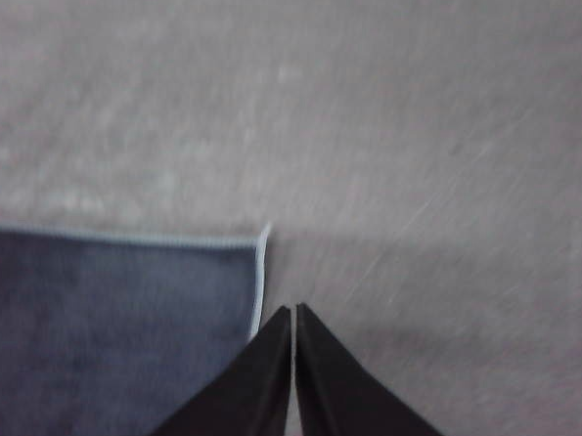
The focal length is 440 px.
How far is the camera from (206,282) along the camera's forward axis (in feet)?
1.120

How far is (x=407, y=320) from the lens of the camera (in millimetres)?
304

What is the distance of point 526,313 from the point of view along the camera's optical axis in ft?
0.971

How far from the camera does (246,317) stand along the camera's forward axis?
32.1 cm

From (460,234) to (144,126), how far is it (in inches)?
12.38

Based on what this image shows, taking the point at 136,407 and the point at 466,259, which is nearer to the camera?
the point at 136,407

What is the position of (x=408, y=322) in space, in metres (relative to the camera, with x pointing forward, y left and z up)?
(0.303, -0.080, -0.071)

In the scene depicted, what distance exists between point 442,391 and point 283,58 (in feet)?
1.167

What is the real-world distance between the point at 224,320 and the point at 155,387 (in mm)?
63

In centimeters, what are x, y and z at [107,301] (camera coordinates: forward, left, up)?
(34.4, 14.2, -6.5)

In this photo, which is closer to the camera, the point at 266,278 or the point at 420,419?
the point at 420,419

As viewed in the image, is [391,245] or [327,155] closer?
[391,245]

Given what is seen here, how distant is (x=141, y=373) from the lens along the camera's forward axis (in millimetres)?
309

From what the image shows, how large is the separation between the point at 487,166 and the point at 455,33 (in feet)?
0.576

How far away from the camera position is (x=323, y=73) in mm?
451

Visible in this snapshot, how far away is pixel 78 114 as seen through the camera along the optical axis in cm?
46.9

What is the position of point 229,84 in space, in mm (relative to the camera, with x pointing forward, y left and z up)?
(461, 64, 139)

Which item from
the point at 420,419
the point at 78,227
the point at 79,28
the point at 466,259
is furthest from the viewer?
the point at 79,28

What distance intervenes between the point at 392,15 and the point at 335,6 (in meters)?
0.069

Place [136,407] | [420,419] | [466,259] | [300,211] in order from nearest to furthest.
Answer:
[420,419] < [136,407] < [466,259] < [300,211]

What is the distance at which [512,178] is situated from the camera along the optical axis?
1.158ft

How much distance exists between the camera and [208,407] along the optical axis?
0.075 m

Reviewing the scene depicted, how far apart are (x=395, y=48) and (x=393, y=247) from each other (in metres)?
0.234
